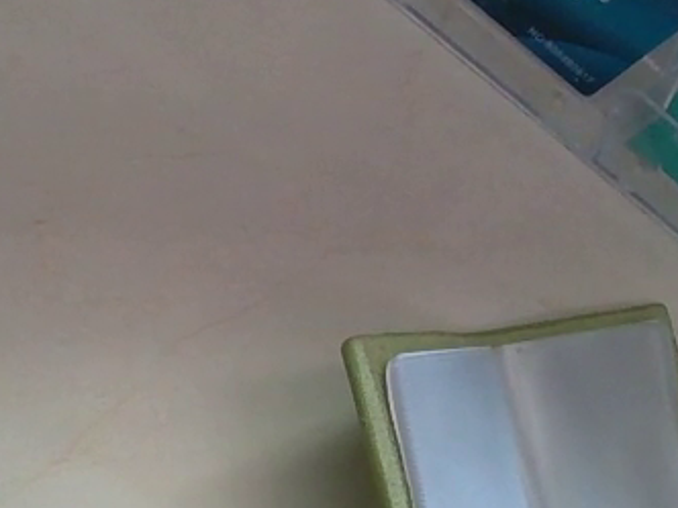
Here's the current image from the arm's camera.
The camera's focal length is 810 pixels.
How far is the table seen at (19,190) to the surface at (572,96)? Answer in meters.
Answer: 0.180 m
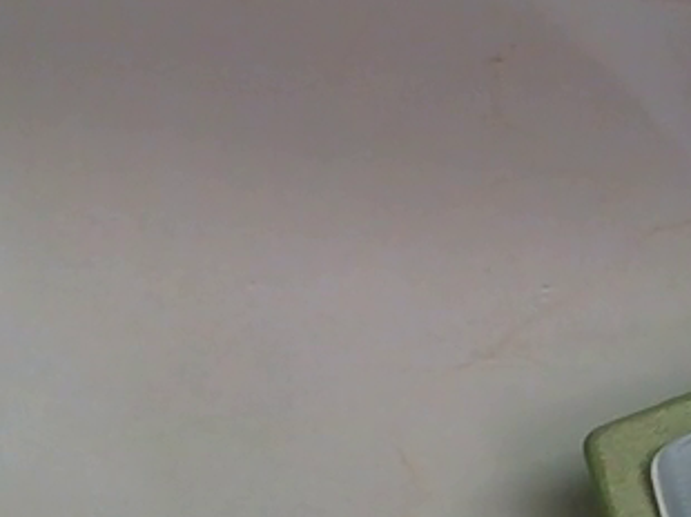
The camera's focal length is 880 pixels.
How far is the surface at (636,511) to the table seen at (183,221)? Answer in meters.
Answer: 0.094 m
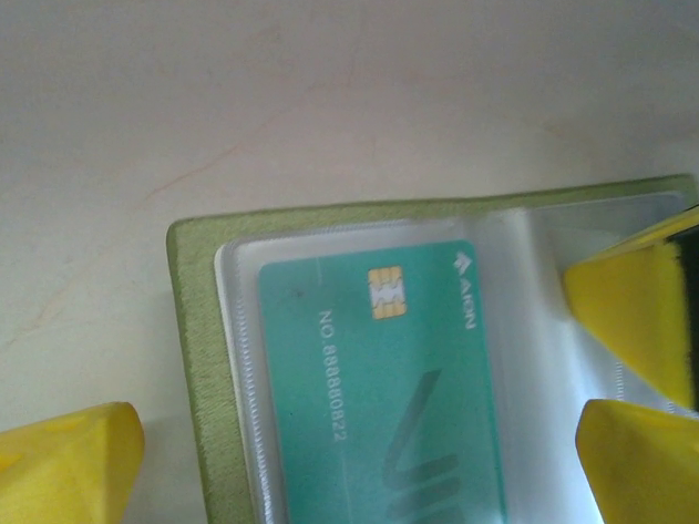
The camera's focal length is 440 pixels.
How far is the card holder seen at (194,329) to the pale table seen at (328,85)? Answer in meters.
Answer: 0.073 m
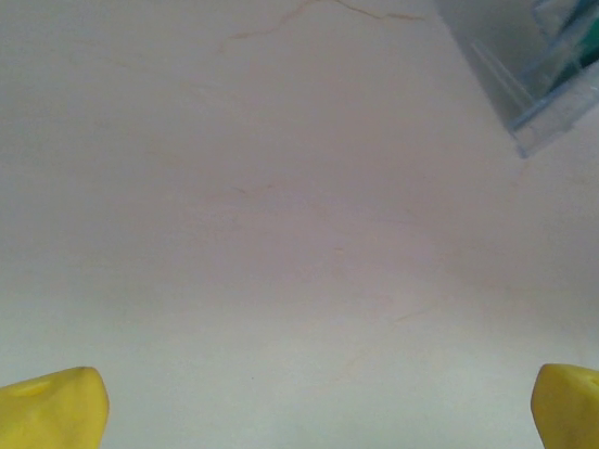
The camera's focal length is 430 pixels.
How far is the surface at (208,367) to the surface at (178,111)? Answer in meters.
Answer: 0.105 m
